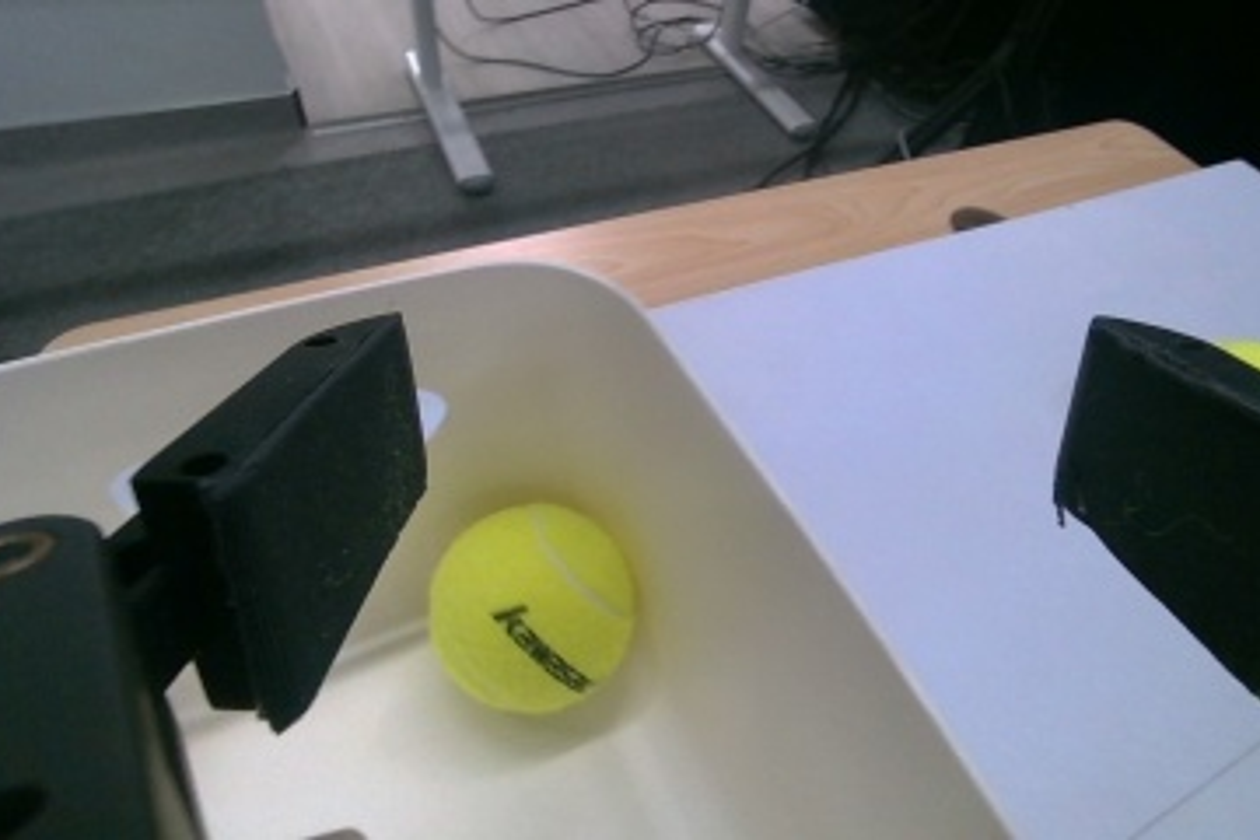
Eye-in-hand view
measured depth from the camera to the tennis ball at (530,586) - 8.8 inches.
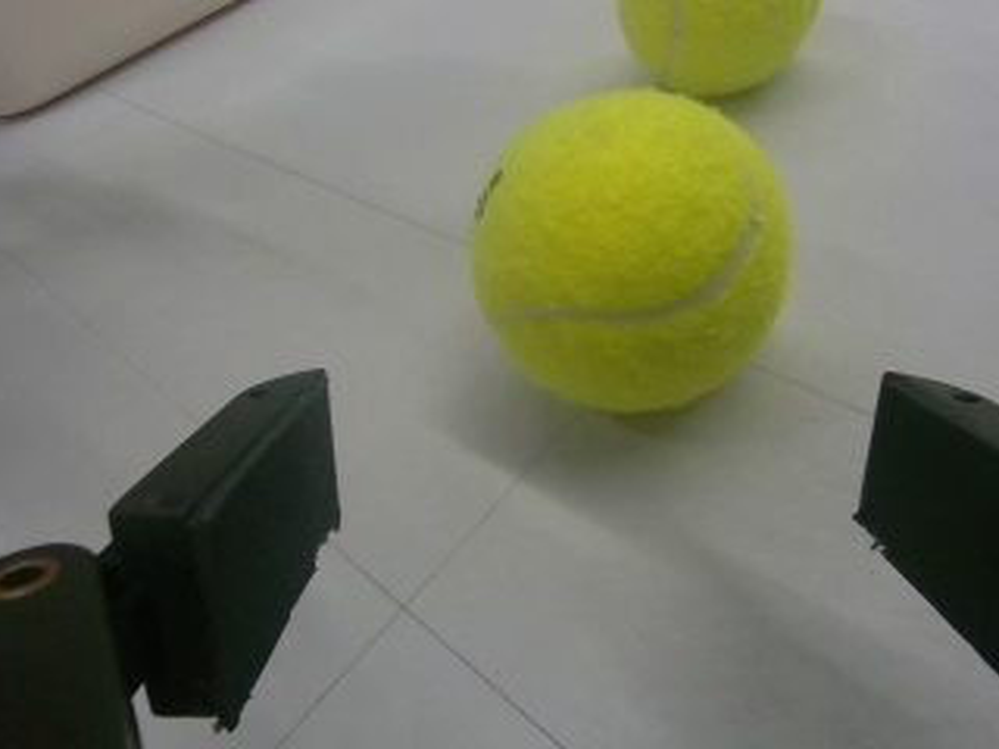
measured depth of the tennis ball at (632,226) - 4.5 inches.
